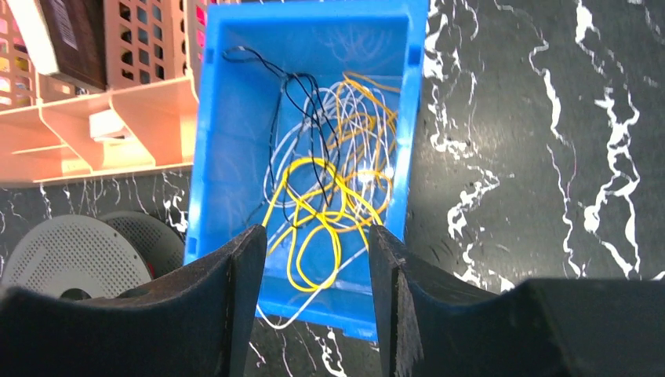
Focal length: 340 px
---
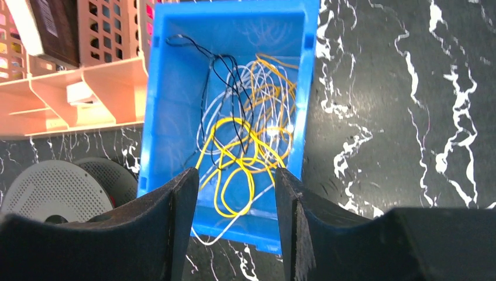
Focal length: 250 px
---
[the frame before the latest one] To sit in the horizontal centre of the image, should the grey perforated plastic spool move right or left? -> right
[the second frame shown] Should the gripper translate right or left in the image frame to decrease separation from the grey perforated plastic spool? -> left
